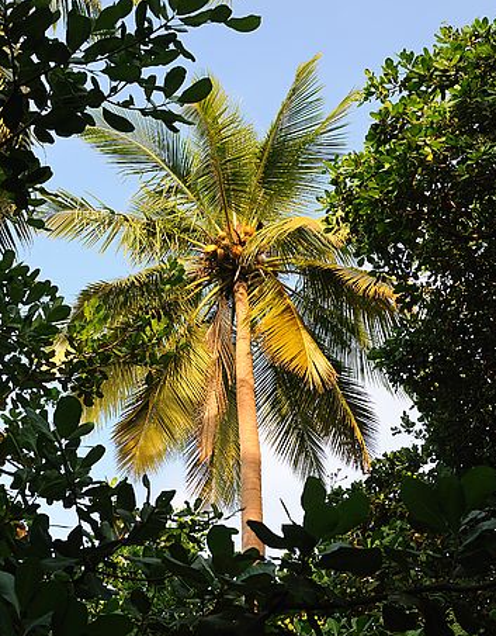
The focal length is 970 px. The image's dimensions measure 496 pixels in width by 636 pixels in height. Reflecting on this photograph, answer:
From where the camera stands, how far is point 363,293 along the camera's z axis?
38.4 feet

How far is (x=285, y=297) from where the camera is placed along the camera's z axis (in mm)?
12155

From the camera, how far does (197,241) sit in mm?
12387

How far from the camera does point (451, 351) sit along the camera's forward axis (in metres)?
6.30

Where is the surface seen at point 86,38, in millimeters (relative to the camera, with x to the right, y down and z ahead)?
(-254, -439, 1544)

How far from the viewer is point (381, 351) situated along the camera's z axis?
668cm

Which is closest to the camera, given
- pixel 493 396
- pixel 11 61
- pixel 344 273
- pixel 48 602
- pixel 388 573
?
pixel 48 602

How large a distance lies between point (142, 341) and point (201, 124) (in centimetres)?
912

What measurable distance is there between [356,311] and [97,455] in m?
10.5

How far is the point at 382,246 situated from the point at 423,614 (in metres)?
5.57

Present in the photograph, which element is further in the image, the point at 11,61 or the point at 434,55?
the point at 434,55

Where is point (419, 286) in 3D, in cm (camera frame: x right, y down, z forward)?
(115, -21, 646)

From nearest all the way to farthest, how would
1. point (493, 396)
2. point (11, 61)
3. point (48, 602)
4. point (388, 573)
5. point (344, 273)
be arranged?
point (48, 602) < point (388, 573) < point (11, 61) < point (493, 396) < point (344, 273)

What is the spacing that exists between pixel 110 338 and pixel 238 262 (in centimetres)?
888

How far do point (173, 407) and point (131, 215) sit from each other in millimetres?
2482

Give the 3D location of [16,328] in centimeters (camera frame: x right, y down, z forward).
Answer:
(-57, 3, 240)

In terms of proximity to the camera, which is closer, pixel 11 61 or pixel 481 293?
pixel 11 61

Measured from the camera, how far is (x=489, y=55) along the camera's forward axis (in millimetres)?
5987

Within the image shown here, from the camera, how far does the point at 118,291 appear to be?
12.3 meters

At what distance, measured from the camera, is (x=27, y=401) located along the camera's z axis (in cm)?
258

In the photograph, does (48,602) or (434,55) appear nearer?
(48,602)

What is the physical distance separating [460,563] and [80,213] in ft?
37.7

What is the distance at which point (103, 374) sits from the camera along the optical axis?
10.3ft
